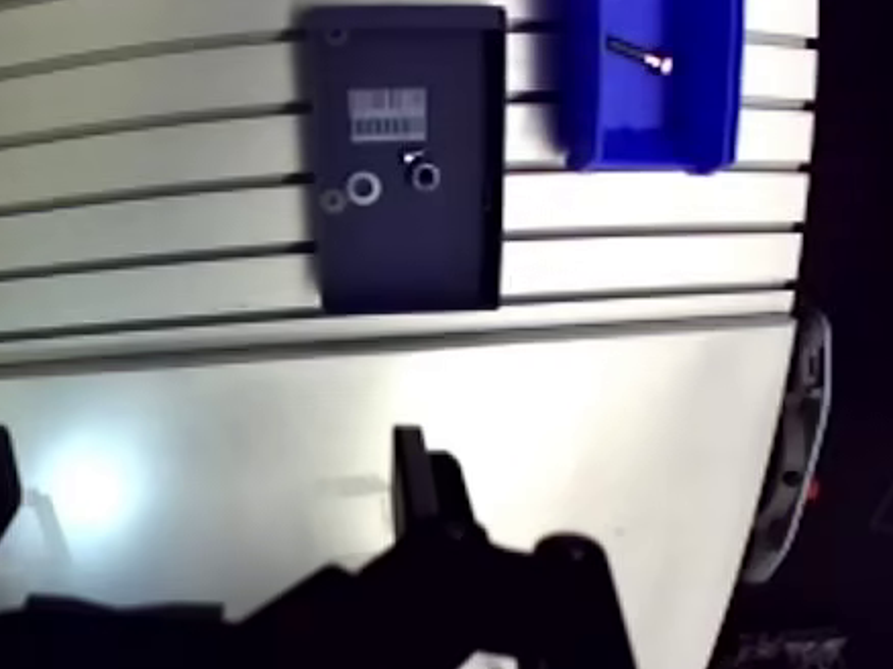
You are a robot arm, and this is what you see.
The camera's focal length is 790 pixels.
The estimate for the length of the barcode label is 5.2 centimetres.
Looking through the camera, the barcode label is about 50.3 centimetres away.
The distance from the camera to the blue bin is 51.0 centimetres.
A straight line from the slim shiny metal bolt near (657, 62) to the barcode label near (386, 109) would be 19.4 centimetres long.
